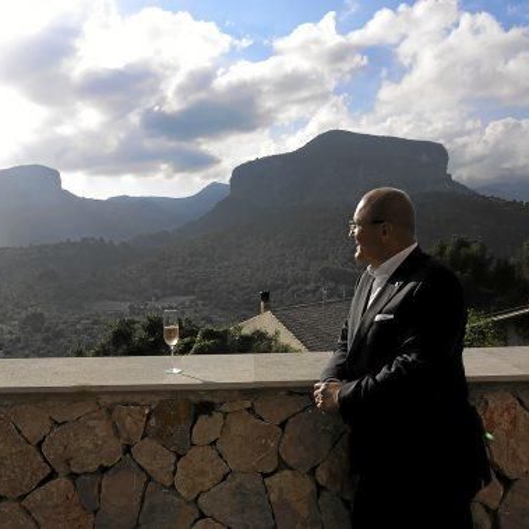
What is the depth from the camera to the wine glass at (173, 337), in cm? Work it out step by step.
Opposite edges: (170, 308), (173, 373)
Physical span across the view ≈ 28.8 cm
Span in the image = √((173 − 170)² + (373 − 308)²) = 65 px
Focal length ≈ 610 px
Distance = focal length × physical span ÷ span in the image = 610 × 28.8 ÷ 65 = 270.3 cm
